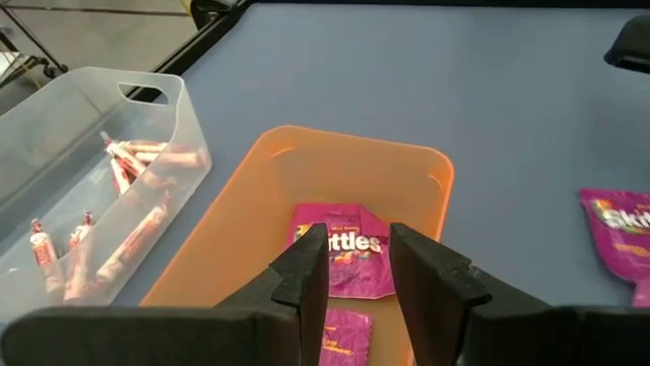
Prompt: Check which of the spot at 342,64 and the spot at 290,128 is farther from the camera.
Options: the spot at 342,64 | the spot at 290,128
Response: the spot at 342,64

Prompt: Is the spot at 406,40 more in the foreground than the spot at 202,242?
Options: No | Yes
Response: No

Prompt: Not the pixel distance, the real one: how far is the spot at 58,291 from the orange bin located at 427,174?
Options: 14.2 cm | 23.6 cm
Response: 23.6 cm

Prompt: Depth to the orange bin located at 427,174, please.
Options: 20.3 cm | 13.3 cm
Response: 20.3 cm

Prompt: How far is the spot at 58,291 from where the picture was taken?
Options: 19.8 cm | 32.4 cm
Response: 19.8 cm

